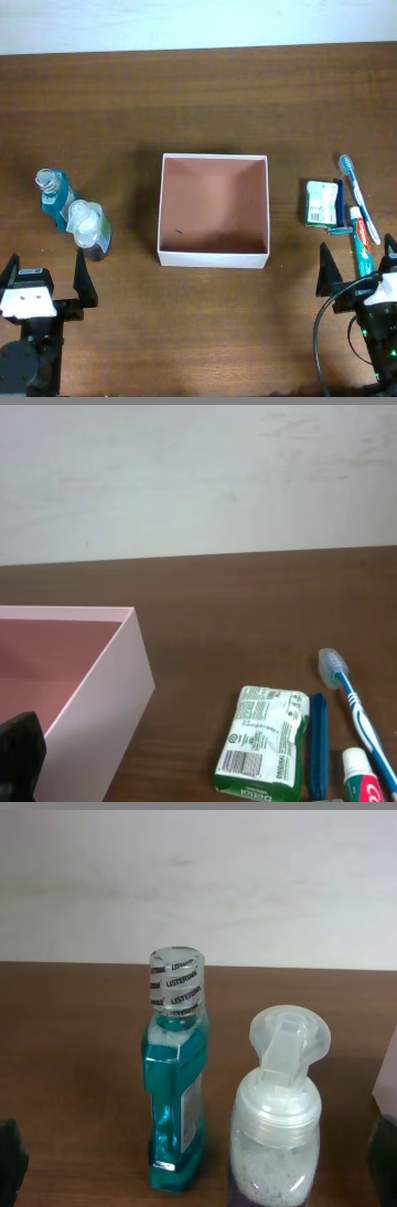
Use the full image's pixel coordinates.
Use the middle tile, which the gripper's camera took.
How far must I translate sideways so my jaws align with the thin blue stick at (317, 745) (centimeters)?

Laterally, the thin blue stick at (317, 745) lies away from the gripper tips by 7.2 centimeters right.

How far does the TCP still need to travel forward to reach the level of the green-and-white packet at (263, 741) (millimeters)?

For the fingertips to be even with the green-and-white packet at (263, 741), the arm must advance 118 millimeters.

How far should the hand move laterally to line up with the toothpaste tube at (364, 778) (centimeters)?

To be in line with the toothpaste tube at (364, 778), the fingertips should slide 9.1 centimeters right.

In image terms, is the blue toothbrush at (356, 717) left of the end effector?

No

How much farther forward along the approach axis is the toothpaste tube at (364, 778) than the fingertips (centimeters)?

To be level with the toothpaste tube at (364, 778), the gripper must still advance 9.0 centimeters.

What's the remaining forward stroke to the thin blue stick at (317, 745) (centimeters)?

Along the gripper's pointing direction, the thin blue stick at (317, 745) lies ahead of the fingertips by 12.8 centimeters.

